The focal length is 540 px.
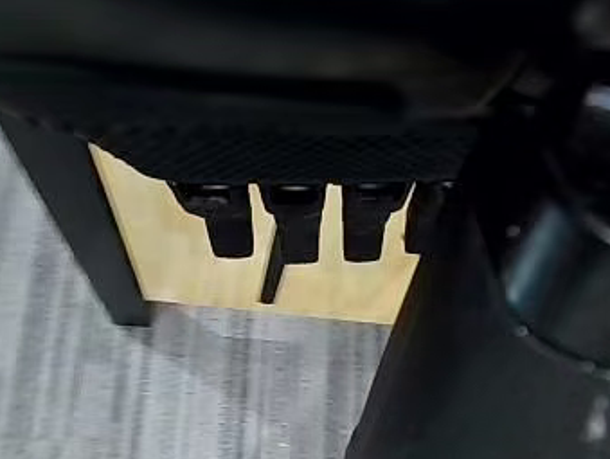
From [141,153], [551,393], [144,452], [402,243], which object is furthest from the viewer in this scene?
[144,452]

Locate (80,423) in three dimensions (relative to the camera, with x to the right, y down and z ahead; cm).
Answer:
(-25.1, 21.6, 59.2)

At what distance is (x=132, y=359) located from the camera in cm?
62.7

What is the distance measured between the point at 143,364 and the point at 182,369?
1.78 inches

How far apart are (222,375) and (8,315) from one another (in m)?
0.25

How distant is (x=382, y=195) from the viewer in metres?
0.12

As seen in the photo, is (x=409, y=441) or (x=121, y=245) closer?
(x=409, y=441)

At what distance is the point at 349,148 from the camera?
0.246ft

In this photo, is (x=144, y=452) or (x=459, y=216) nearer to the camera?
(x=459, y=216)

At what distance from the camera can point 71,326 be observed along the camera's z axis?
63.5cm

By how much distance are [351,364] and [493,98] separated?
0.62 meters

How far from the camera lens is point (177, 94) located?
2.54 inches

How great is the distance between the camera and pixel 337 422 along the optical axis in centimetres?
62.4

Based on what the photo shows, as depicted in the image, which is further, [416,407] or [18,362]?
[18,362]

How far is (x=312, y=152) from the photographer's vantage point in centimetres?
7.7

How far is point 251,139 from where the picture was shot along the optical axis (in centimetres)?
7.4

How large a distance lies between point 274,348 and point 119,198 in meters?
0.33

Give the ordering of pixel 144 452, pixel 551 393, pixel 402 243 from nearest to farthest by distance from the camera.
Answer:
pixel 551 393, pixel 402 243, pixel 144 452

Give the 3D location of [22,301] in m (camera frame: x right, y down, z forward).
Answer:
(-0.325, 0.085, 0.643)

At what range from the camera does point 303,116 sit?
68 mm

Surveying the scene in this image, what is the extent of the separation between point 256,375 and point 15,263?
31.1 centimetres

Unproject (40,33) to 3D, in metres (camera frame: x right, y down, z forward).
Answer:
(-0.025, -0.018, 0.057)
